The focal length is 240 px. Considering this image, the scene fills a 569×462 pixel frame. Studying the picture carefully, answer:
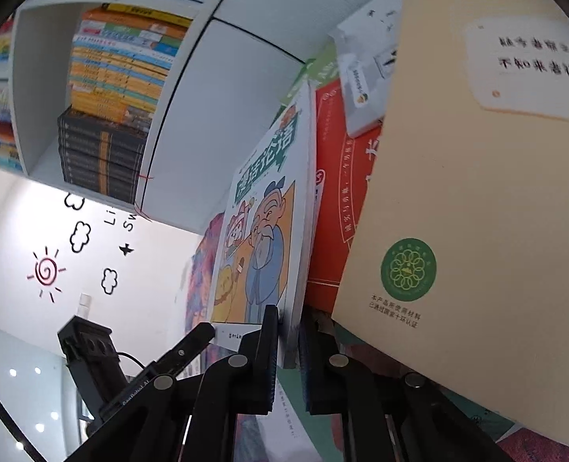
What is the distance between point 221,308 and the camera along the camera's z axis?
7.88 inches

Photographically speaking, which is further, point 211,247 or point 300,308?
point 211,247

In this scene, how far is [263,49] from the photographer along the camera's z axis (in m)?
0.255

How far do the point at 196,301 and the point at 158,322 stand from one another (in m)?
1.275

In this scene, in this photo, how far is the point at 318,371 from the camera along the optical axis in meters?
0.072

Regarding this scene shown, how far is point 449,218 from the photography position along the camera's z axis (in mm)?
62

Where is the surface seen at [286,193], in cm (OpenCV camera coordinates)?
(0.1, -2.5, 16.0)

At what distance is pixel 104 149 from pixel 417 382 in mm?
572

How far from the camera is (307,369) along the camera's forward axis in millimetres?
74

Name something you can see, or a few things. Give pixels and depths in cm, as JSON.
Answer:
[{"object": "comic book", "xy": [263, 243], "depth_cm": 16.8}]

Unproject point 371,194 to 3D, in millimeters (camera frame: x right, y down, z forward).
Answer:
(34, -15, 92)

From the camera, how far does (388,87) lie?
0.108 meters

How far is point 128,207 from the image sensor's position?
53.2cm

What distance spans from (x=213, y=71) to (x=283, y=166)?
0.743ft

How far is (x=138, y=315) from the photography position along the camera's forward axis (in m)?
1.305

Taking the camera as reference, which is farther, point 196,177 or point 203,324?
point 196,177

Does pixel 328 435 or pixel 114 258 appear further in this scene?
pixel 114 258
